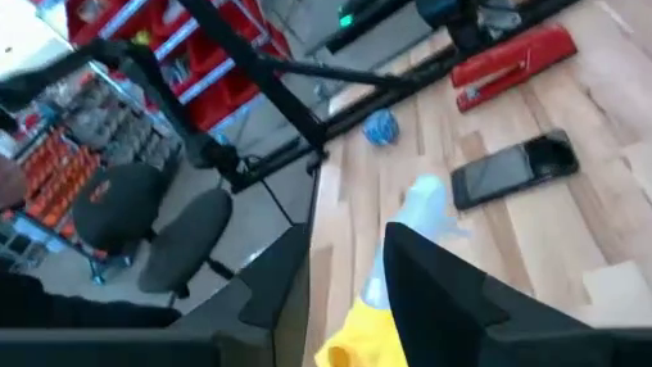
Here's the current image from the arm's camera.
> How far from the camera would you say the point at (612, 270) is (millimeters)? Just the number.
400
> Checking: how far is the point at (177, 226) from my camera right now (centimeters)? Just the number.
181.3
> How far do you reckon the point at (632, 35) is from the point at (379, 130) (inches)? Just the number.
15.3
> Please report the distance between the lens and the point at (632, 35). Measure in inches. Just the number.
22.6
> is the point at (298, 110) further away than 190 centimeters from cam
No.
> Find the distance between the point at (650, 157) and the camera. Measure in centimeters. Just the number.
44.8
